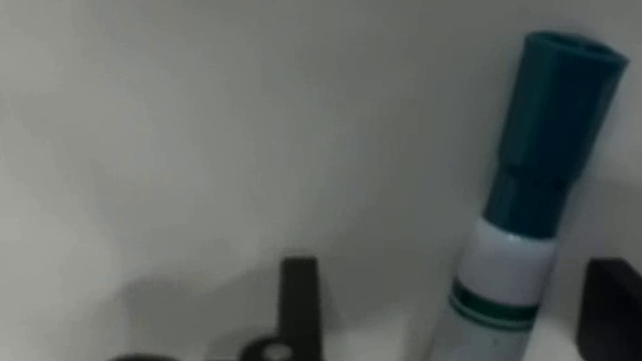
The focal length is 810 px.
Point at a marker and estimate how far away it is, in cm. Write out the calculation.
Pixel: (572, 68)
Edges: (470, 242), (550, 270)
Span in the image = sqrt((550 - 470)^2 + (270 - 242)^2) = 85 px
Physical span: about 1.6 cm
Distance from the camera = focal length * physical span / span in the image = 810 * 1.6 / 85 = 15.2 cm
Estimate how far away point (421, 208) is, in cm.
16.2
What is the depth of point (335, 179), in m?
0.161
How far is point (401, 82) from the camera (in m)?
0.153
